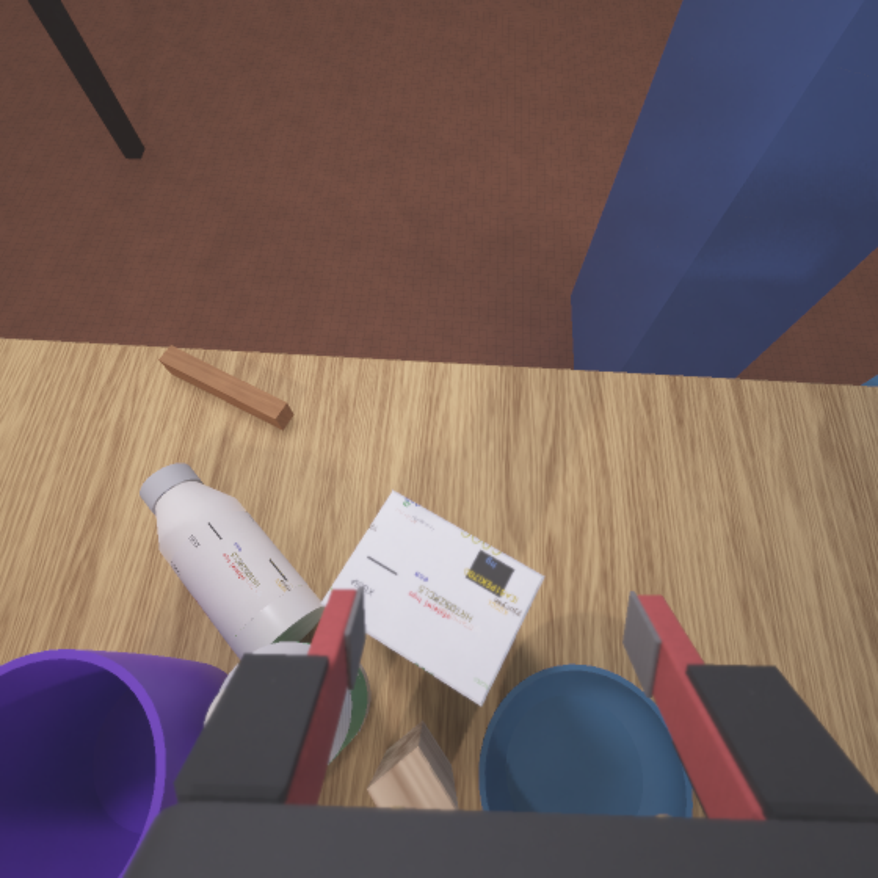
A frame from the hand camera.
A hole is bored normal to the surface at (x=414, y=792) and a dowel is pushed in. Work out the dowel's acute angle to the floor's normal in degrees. ~0°
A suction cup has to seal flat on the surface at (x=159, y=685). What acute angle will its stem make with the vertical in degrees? ~89°
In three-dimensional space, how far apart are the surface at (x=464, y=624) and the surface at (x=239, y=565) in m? ~0.144 m
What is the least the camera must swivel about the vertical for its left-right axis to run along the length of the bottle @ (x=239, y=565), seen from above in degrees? ~46°
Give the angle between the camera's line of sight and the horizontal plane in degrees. ~67°
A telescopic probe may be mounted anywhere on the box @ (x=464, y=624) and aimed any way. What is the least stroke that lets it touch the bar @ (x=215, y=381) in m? ~0.117 m
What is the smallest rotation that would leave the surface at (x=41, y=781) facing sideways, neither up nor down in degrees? ~3°
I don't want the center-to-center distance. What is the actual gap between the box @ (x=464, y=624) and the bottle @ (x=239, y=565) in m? ~0.023 m
